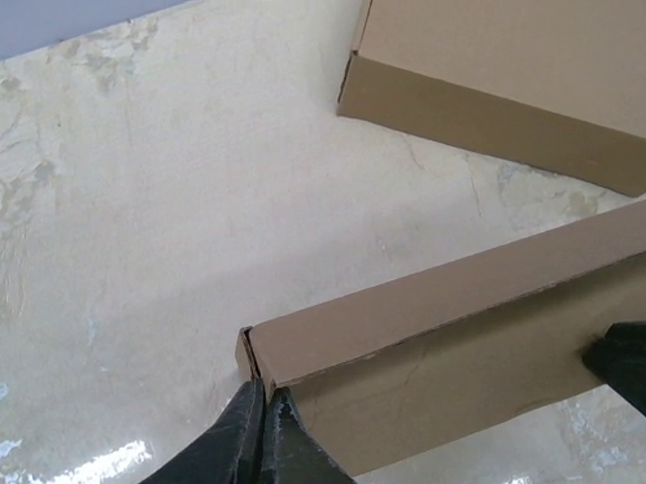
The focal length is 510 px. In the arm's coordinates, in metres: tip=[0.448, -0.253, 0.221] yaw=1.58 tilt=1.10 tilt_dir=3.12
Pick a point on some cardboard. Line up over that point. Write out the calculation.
Cardboard: pixel (576, 86)
Where the gripper would land: (261, 423)
Offset right in the image: about 0.221 m
Offset up in the image: about 0.235 m
Image right, in the arm's axes = (cos(yaw), sin(yaw)) = (cos(1.58), sin(1.58)) = (-0.009, 1.000)
Image up, in the arm's axes = (-sin(yaw), cos(yaw)) = (-1.000, -0.009)
Move = offset right * image right + offset up * image up = 0.221 * (-0.009, 1.000) + 0.235 * (-1.000, -0.009) = (-0.237, 0.219) m
New position = tip + move = (0.448, -0.253) + (-0.237, 0.219) = (0.211, -0.034) m
Length of the move = sqrt((-0.237)^2 + 0.219^2) = 0.323 m
Already lined up (within 0.02 m)? 0.323 >= 0.02, so no
